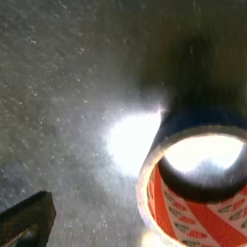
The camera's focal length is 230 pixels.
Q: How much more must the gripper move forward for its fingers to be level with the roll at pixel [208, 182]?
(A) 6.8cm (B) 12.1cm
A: A
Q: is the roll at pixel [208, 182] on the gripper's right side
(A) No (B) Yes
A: B
